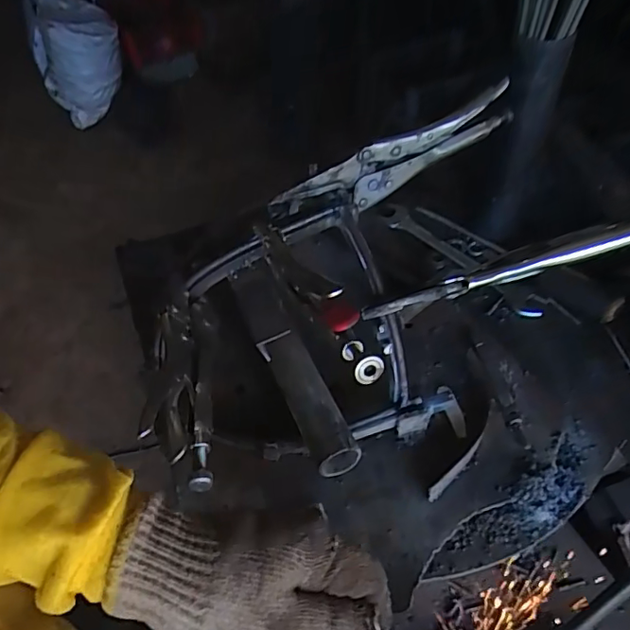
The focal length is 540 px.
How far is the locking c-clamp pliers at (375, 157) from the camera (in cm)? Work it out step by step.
Opposite edges: (272, 211), (508, 78)
Physical size across the view ≈ 21.4 cm
Size in the image = √((508 − 272)² + (211 − 78)²) = 271 px
Depth = focal length × physical size ÷ size in the image = 540 × 21.4 ÷ 271 = 42.6 cm
